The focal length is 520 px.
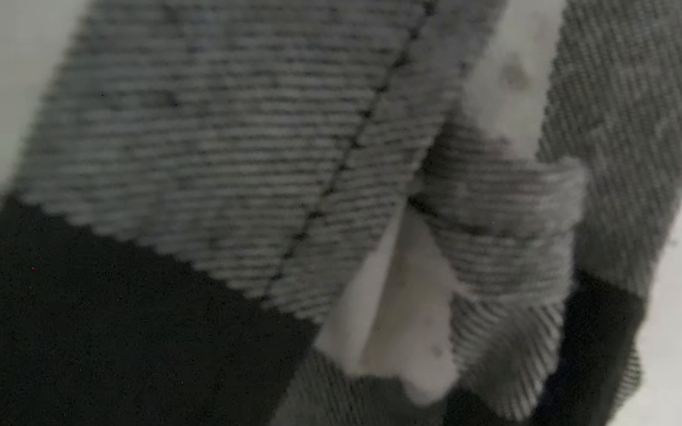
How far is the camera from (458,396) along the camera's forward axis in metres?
0.067

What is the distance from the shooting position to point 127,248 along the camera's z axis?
1.93 inches

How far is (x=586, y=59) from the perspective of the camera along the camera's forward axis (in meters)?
0.063

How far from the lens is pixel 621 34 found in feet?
0.205

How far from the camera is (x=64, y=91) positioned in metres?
0.047

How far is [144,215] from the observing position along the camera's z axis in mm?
49

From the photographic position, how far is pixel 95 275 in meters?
0.049

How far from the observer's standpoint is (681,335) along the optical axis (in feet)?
0.326

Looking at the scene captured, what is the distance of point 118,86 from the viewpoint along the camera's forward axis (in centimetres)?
4.7
